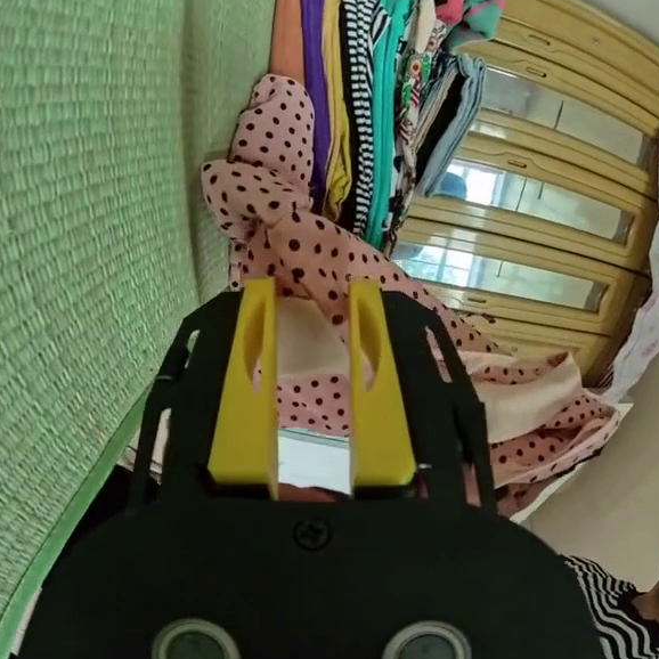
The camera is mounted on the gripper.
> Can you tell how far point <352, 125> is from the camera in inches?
About 13.1 inches from the camera.
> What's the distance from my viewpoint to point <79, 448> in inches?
It's roughly 5.6 inches from the lens.
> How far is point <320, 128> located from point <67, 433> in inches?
About 14.1 inches.
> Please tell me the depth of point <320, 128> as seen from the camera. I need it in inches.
Approximately 12.3 inches.
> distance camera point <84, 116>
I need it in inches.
It's roughly 3.8 inches from the lens.
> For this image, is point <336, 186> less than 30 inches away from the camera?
yes
